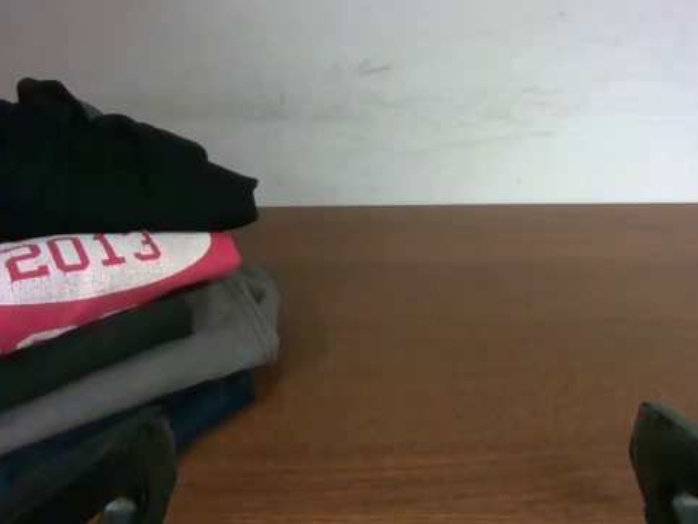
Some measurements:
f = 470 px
Measure the sideways offset of the dark fabric at <51, 172> from the jaws.
1: right by 20 centimetres 2: left by 20 centimetres
Answer: 2
The dark fabric at <51, 172> is how far from the camera?
1: 26 centimetres 2: 16 centimetres 3: 42 centimetres 4: 67 centimetres
Answer: 1
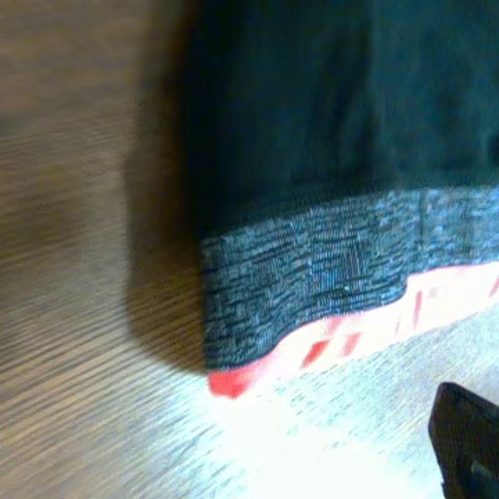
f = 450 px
Measure the sideways offset of the dark fabric at <363, 99> from the jaws.
1: right by 5 centimetres 2: left by 5 centimetres
Answer: 1
The dark fabric at <363, 99> is how far from the camera?
1: 24 centimetres 2: 15 centimetres
Answer: 2
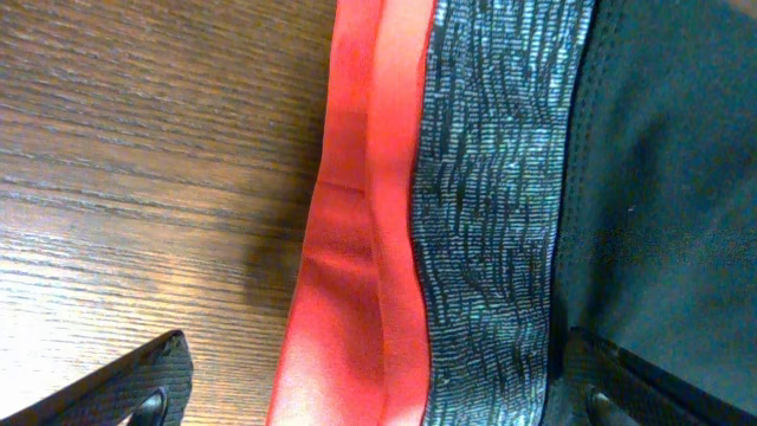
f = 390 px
Measure the sideways offset of the dark fabric at <505, 45> from the jaws.
1: left by 4 centimetres 2: right by 4 centimetres
Answer: 2
The dark fabric at <505, 45> is how far from the camera?
1: 5 centimetres 2: 3 centimetres 3: 11 centimetres 4: 22 centimetres
Answer: 3
